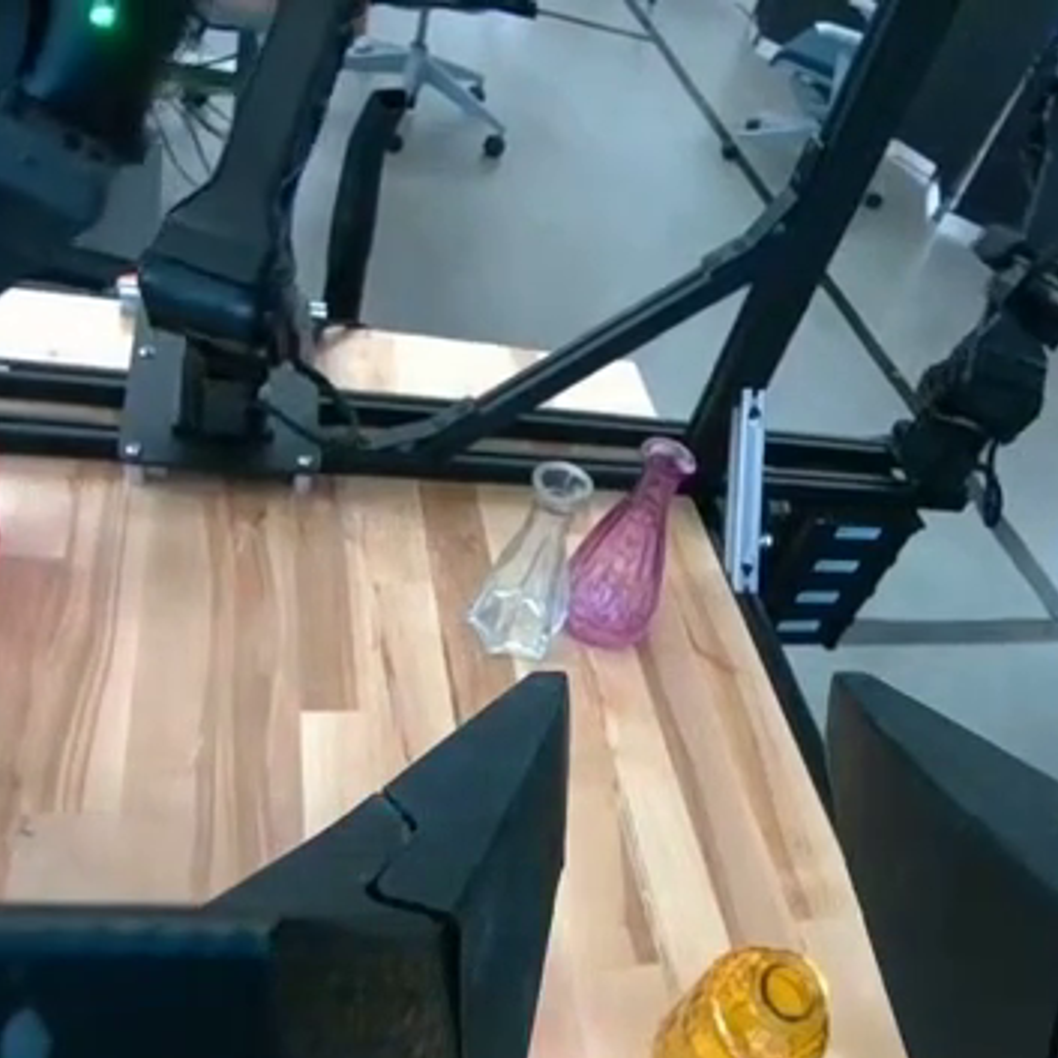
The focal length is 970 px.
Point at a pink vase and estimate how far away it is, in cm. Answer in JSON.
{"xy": [621, 552], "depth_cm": 63.3}
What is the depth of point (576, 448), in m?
0.794
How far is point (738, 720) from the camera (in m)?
0.654
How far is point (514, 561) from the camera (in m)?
0.620
